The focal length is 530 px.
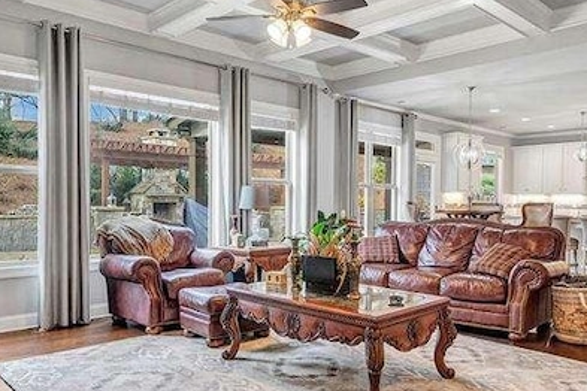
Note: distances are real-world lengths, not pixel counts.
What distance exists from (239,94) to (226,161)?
80cm

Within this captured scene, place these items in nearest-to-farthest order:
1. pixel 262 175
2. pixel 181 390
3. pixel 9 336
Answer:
pixel 181 390 → pixel 9 336 → pixel 262 175

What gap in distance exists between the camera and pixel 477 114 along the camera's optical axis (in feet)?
30.3

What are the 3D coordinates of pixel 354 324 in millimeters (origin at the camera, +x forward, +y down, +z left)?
(2955, 725, -345)

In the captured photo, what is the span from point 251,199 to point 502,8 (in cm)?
320

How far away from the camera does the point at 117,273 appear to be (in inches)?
188

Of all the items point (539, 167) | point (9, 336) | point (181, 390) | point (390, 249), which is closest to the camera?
point (181, 390)

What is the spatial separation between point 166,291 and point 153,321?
274 millimetres

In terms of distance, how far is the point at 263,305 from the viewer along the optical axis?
3524 millimetres

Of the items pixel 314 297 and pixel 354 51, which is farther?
pixel 354 51

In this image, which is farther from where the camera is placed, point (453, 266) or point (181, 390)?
point (453, 266)

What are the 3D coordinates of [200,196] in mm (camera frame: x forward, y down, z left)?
(6307, 12, 1079)

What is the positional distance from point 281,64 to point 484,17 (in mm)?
2535

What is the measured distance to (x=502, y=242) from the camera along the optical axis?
198 inches

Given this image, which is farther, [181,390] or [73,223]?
[73,223]

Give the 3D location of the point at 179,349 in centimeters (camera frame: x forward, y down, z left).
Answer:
(408, 118, 86)

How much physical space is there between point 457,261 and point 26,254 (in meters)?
4.15

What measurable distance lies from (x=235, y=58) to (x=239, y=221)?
191cm

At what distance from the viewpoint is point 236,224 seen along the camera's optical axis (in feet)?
20.2

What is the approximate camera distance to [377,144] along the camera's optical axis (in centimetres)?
863

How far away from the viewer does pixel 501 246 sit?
4.94 meters

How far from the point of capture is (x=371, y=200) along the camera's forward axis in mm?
8571

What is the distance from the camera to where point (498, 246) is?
4957mm
